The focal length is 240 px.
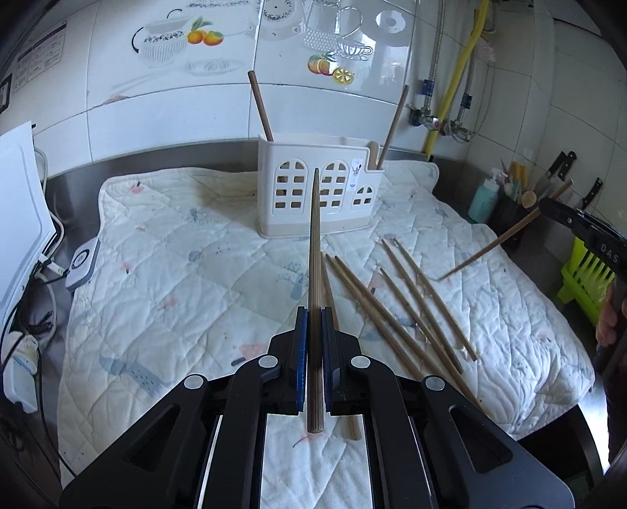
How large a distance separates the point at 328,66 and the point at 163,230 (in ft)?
1.387

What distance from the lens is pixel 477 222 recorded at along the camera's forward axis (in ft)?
1.819

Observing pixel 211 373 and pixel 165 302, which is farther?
pixel 165 302

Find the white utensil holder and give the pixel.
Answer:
(325, 196)

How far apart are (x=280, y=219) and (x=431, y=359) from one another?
0.882 feet

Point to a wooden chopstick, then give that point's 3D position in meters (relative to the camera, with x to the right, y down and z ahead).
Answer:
(314, 243), at (-0.001, -0.007, 0.165)

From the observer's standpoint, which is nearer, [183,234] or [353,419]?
[353,419]

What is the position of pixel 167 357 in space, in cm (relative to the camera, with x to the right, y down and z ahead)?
(-13.9, 9.8, 18.1)

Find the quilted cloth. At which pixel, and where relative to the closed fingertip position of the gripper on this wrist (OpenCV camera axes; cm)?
(176, 255), offset (-19.0, -3.2, 16.3)

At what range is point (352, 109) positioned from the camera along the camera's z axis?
0.441 m

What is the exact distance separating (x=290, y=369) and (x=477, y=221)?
67.4cm

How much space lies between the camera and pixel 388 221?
447 mm

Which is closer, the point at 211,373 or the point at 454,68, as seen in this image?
the point at 211,373

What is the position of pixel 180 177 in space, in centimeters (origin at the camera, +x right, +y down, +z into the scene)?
(-24.0, -13.4, 36.6)

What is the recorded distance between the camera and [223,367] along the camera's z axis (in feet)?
0.618

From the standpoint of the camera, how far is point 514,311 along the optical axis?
11.12 inches

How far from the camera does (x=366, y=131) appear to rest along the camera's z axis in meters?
0.484

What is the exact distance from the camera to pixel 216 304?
0.244 metres

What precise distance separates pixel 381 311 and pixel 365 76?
0.455 m

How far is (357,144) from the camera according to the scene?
373 millimetres
